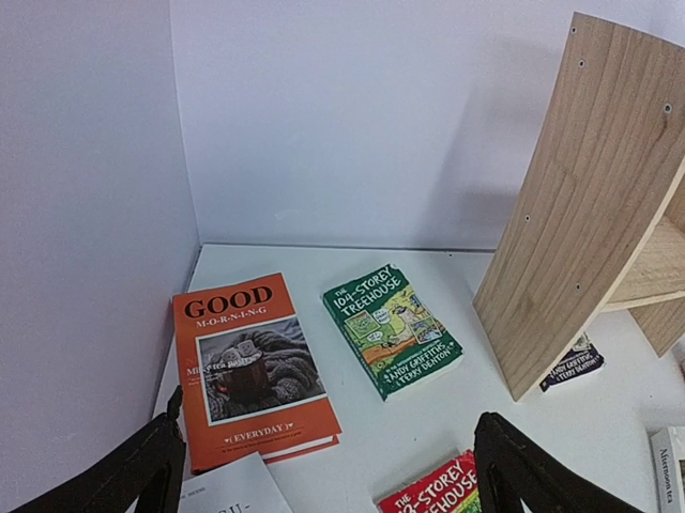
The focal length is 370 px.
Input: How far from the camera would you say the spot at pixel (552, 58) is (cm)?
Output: about 47.8 centimetres
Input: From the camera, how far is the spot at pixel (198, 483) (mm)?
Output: about 314 millimetres
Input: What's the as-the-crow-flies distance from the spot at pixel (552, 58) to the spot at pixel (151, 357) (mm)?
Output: about 774 millimetres
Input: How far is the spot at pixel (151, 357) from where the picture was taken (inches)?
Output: about 17.2 inches
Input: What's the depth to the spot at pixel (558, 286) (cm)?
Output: about 37.8 centimetres
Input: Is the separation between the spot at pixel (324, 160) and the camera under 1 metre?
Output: yes
